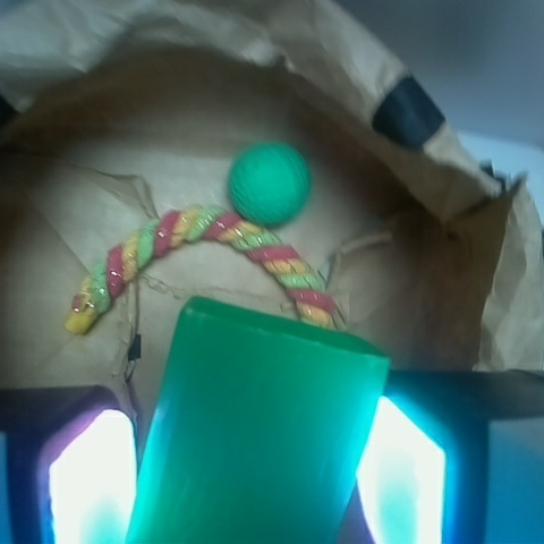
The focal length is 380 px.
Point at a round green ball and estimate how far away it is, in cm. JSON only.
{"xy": [270, 183], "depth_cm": 17.6}
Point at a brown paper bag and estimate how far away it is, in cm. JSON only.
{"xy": [226, 45], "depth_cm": 12.3}
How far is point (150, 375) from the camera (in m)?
0.205
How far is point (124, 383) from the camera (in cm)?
20.2
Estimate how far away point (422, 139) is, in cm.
10.1
